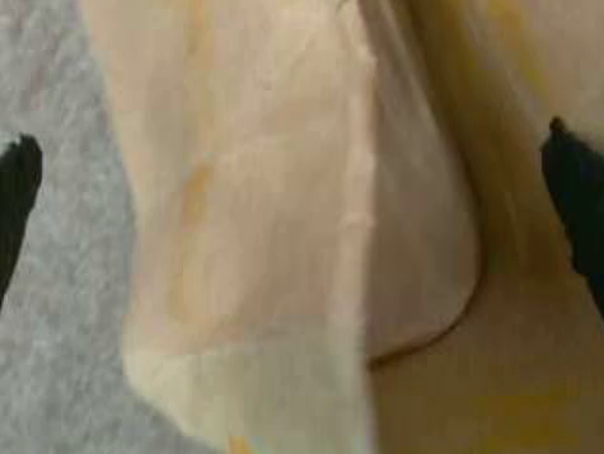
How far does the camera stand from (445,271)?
166 millimetres

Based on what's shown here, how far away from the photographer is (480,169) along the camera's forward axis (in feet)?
0.531

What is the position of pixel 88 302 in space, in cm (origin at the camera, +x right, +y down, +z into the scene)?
(-8.0, 2.1, 22.6)

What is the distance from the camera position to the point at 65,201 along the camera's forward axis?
0.753 ft

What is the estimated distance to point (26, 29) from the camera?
0.234 metres

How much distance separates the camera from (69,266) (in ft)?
0.753

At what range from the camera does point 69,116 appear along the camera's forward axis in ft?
0.745

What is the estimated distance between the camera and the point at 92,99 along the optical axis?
0.730 ft

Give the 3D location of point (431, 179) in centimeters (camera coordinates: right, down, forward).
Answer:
(3.3, -0.9, 16.4)

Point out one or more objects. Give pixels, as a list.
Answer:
- bag (346, 123)

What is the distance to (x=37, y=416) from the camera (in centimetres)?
23.8
